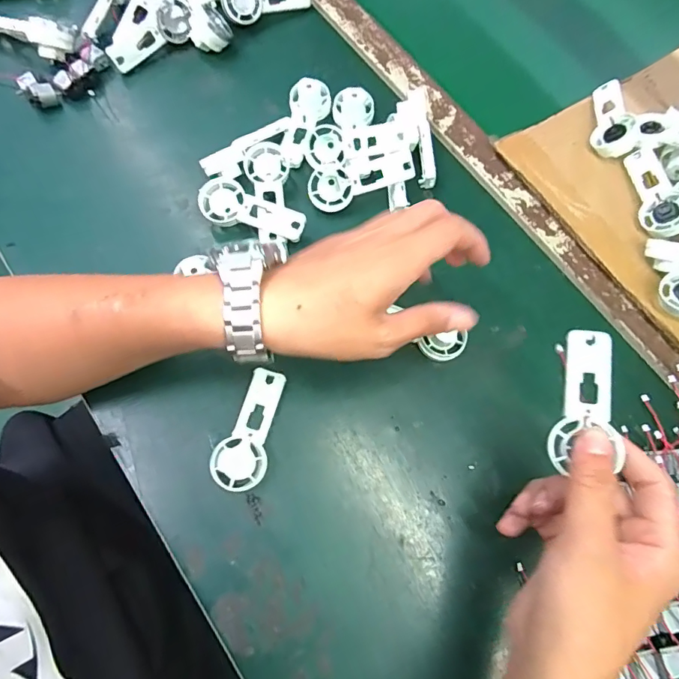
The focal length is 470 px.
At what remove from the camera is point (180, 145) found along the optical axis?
45.4 cm

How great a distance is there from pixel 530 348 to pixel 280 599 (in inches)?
10.96

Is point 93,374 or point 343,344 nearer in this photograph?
point 343,344

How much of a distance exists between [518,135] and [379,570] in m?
0.41

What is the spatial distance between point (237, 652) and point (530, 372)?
0.30 metres

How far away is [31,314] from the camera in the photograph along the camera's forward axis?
298 mm

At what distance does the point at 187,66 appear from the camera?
479mm

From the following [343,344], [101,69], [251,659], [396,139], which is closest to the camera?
[343,344]

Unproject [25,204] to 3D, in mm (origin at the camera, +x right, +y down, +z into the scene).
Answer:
(-289, -124, 429)

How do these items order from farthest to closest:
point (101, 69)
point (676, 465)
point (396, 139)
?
1. point (101, 69)
2. point (396, 139)
3. point (676, 465)

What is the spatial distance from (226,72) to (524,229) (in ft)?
1.12

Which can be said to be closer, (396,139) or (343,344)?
(343,344)

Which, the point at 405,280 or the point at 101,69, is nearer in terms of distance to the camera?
the point at 405,280

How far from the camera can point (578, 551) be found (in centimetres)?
24.2

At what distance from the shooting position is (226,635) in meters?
0.32

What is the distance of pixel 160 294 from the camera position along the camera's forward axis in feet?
0.94

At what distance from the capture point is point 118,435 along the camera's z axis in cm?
36.5

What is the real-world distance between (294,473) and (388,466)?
7.3cm

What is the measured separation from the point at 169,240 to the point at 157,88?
0.17 meters

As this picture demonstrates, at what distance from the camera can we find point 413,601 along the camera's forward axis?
1.095 ft

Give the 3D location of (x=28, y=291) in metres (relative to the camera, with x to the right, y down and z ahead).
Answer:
(-0.208, -0.032, 0.313)

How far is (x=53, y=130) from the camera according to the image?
0.46m

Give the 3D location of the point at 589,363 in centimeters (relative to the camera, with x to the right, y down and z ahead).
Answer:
(15.6, 1.5, 29.2)
